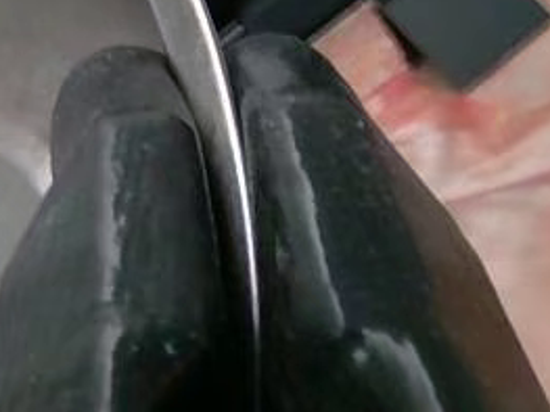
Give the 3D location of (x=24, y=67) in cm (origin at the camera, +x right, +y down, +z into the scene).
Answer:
(-4.6, -2.5, 14.9)

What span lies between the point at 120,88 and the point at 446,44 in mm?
394

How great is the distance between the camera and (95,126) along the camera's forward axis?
6.9 centimetres

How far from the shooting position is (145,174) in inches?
2.54

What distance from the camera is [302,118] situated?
0.071m

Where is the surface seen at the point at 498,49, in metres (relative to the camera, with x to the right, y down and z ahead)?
(0.115, -0.082, 0.451)

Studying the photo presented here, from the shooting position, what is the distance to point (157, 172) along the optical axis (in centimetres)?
6.5

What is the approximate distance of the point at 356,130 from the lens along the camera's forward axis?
71mm

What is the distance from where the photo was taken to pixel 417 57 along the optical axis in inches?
19.41

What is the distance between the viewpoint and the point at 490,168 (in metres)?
0.411

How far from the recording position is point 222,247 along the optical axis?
0.235ft

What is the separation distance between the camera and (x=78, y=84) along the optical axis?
0.083 meters

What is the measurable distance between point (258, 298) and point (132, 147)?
15mm

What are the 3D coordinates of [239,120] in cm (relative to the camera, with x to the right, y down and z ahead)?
(-0.3, -0.8, 7.6)
